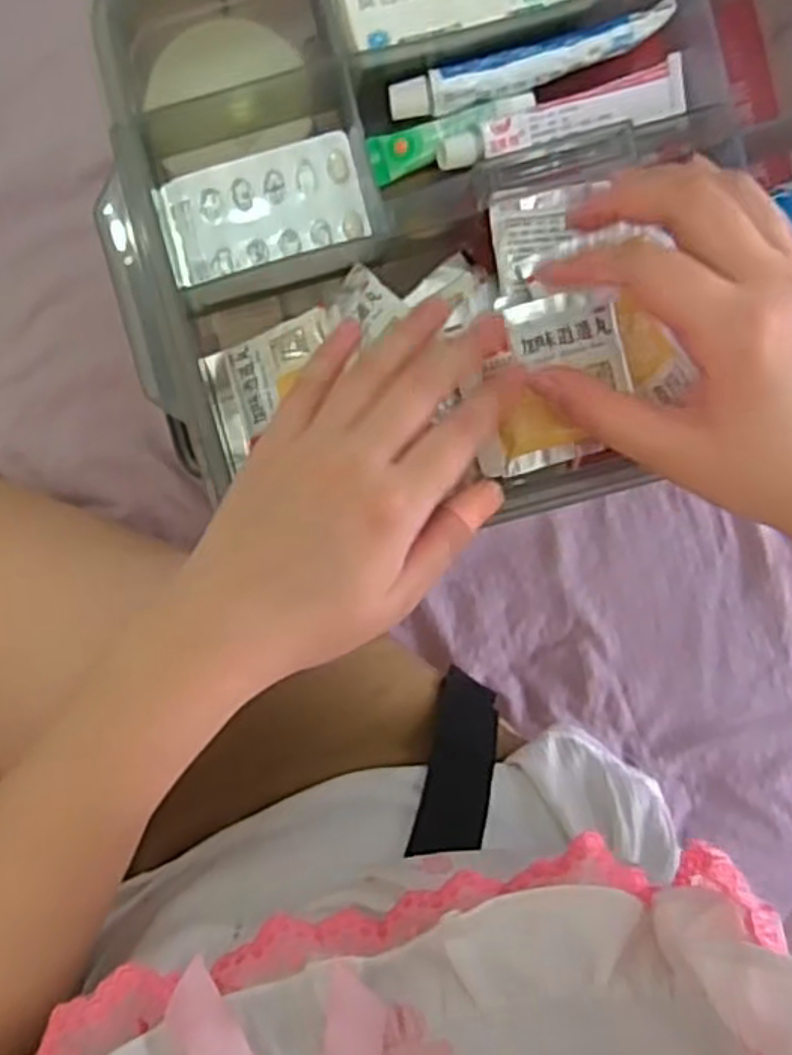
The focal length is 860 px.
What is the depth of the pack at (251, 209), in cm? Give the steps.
Endpoints: (165, 240), (361, 183)
Actual size: about 9.1 cm
Size in the image = sqrt((361 - 165)^2 + (240 - 183)^2) = 204 px
Distance = focal length * actual size / size in the image = 860 * 9.1 / 204 = 38.4 cm
